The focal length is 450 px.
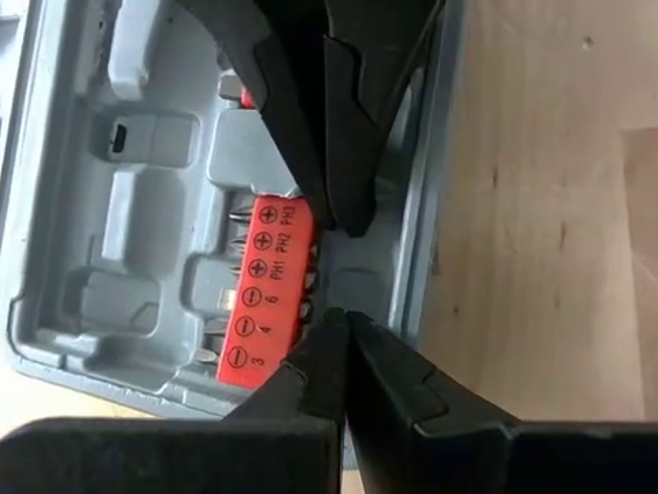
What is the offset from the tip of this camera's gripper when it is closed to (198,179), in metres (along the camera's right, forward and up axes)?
(-0.040, 0.013, 0.039)

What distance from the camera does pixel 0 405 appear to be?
0.479ft

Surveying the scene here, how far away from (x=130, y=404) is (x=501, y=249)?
0.099 m

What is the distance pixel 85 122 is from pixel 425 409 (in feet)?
0.417

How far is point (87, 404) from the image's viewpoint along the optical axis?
0.136m

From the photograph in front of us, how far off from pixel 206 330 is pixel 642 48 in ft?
0.397

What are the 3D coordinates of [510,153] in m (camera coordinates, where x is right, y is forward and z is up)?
(0.042, 0.105, 0.022)

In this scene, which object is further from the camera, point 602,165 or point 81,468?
point 602,165

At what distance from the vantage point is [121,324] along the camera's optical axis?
12.6cm

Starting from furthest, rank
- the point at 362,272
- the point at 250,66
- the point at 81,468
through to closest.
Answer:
the point at 362,272, the point at 250,66, the point at 81,468

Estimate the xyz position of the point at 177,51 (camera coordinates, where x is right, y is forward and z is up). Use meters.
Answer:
(-0.043, 0.124, 0.056)

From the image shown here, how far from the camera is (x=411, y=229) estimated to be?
0.098 meters

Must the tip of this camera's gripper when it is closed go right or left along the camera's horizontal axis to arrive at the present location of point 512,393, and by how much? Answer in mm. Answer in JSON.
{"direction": "right", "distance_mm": 35}

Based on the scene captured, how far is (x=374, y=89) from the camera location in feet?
0.256

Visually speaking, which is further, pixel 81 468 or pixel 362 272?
pixel 362 272

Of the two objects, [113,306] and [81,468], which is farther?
[113,306]

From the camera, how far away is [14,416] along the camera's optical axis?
14.4 cm

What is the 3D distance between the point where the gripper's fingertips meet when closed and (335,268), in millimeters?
15

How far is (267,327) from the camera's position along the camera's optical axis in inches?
4.08

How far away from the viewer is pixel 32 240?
0.402 ft

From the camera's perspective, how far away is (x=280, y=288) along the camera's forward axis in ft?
0.344

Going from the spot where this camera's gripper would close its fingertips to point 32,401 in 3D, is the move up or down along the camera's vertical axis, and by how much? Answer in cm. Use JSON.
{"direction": "down", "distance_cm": 3.2}

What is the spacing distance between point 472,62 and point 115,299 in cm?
11.6

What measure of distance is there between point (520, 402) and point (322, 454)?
73 millimetres

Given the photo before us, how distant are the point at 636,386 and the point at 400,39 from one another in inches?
3.31

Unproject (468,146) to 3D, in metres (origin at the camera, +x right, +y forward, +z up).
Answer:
(0.033, 0.108, 0.024)

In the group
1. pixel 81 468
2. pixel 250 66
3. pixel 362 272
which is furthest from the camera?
pixel 362 272
